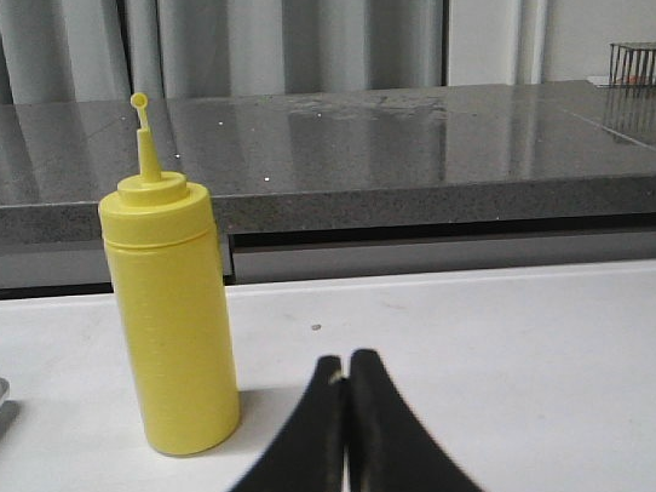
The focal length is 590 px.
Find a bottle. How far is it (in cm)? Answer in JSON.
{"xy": [172, 309], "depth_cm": 34.4}
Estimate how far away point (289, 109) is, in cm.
100.2
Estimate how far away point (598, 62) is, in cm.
116.5
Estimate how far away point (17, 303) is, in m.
0.586
